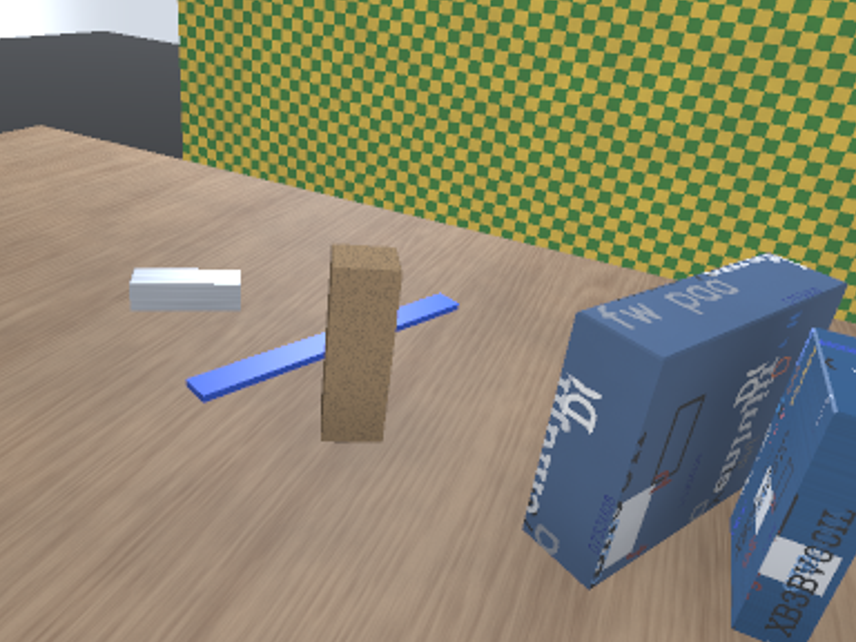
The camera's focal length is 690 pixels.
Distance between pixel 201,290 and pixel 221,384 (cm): 8.1 cm
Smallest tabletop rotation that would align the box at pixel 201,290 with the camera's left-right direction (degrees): 14°
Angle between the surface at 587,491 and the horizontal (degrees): 90°
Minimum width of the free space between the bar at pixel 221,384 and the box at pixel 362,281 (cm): 3.4 cm
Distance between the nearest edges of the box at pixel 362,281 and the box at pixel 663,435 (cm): 7.1 cm
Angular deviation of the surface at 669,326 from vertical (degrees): 90°
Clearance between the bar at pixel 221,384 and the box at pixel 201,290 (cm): 5.0 cm
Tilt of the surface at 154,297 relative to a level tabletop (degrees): 90°
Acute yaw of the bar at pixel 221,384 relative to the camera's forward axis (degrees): 41°
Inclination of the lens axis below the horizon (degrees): 28°
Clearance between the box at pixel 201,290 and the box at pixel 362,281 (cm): 10.2 cm
